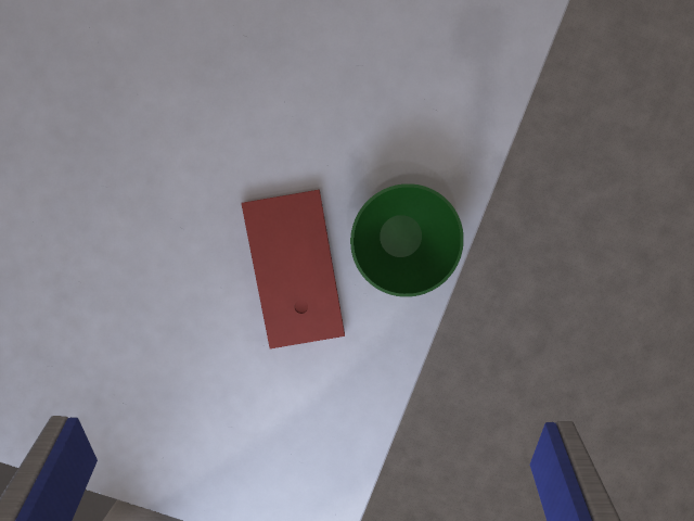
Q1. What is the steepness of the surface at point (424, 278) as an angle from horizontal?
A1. 62°

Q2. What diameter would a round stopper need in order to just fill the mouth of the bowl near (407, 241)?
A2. 3.6 inches

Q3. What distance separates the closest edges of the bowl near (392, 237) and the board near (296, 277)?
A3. 1.3 inches

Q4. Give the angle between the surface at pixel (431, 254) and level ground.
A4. 56°

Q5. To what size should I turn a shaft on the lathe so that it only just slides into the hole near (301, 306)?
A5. 0.5 inches

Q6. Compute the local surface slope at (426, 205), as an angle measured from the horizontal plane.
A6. 58°

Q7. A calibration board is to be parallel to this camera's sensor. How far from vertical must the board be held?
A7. 82°

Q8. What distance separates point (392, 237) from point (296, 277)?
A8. 3.8 inches

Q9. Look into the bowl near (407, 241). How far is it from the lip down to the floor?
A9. 1.7 inches

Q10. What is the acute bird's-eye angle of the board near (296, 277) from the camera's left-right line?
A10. 80°

